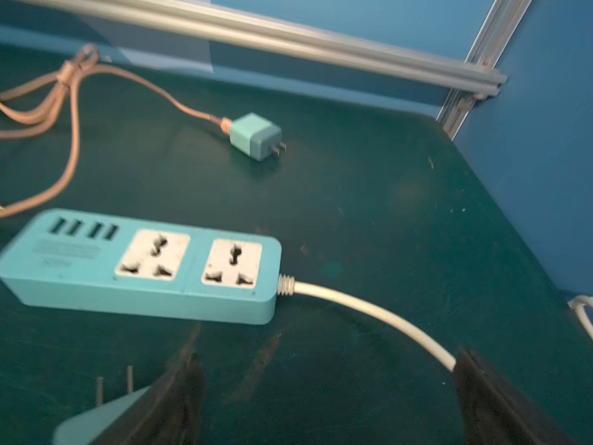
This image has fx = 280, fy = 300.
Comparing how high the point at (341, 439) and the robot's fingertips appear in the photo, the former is lower.
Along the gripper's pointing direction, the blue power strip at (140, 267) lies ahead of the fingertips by 80 millimetres.
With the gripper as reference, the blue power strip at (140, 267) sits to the left.
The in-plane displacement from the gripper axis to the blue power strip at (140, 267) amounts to 118 millimetres left and 20 millimetres down.
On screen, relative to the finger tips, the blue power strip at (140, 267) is higher.
